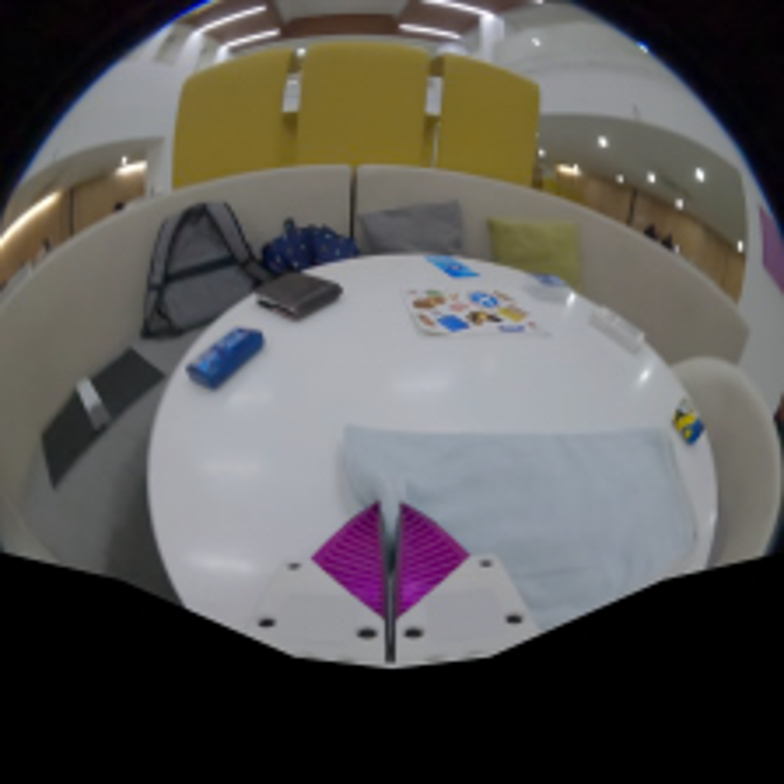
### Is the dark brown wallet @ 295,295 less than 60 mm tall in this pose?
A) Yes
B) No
A

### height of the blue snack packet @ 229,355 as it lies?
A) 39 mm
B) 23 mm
B

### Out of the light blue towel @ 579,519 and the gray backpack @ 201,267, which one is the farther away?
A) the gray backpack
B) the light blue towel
A

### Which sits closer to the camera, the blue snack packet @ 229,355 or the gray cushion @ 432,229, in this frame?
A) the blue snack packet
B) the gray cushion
A

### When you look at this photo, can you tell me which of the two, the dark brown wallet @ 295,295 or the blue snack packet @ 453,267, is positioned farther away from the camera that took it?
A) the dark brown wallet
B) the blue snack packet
B

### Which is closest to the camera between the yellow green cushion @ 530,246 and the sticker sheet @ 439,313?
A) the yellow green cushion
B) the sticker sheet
B

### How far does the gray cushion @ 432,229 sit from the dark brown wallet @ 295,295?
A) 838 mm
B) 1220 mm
A

